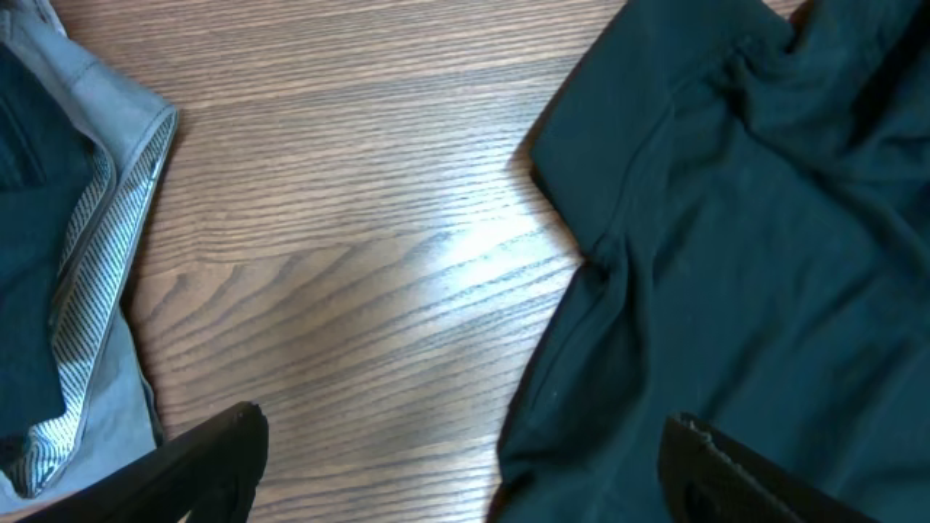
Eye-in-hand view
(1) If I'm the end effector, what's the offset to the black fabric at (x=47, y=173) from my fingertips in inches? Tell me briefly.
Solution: Estimate: 6.2 inches to the left, 1.0 inches up and 4.0 inches forward.
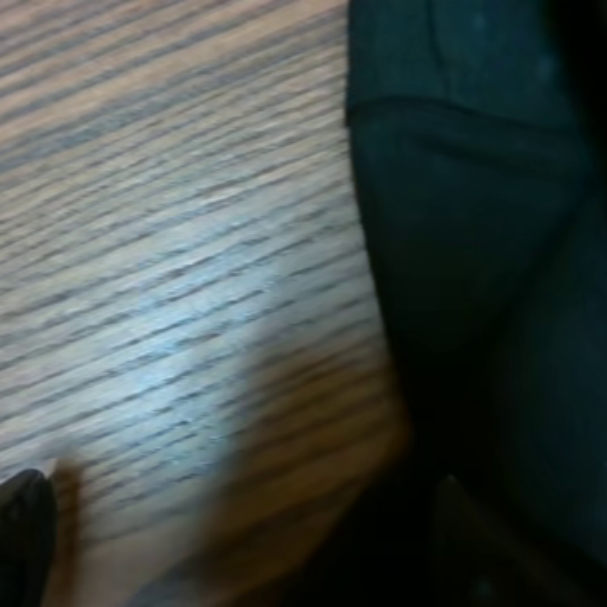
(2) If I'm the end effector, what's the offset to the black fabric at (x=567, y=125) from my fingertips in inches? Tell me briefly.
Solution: Estimate: 2.3 inches to the right, 2.3 inches up and 1.2 inches forward.
